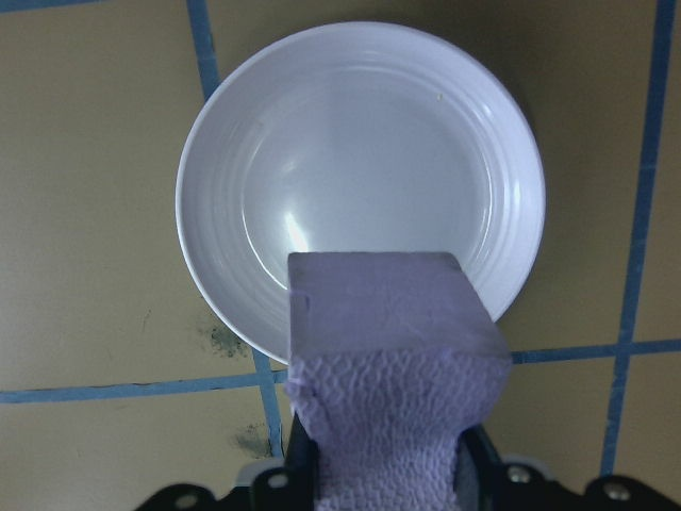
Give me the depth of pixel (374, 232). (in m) 0.291
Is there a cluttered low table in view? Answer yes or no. no
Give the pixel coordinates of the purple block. (395, 352)
